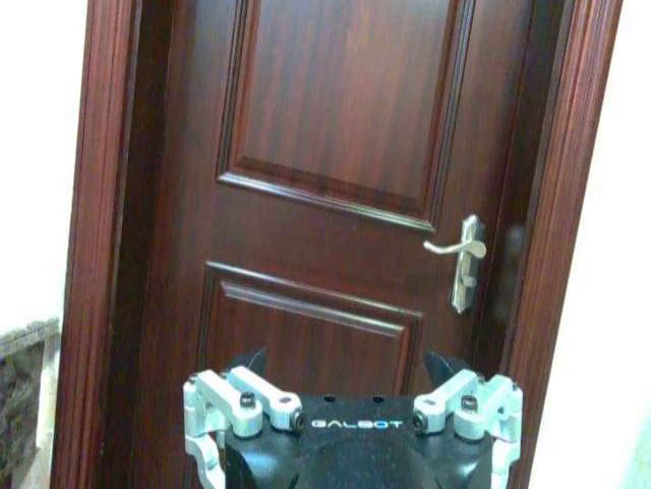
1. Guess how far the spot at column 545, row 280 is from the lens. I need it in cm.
55.3
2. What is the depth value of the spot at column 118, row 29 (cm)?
52.9
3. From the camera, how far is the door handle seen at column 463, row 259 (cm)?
65.0
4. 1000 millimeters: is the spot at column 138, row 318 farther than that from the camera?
No
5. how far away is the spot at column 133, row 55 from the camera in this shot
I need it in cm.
54.0
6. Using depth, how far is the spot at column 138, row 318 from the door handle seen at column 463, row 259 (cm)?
63.5
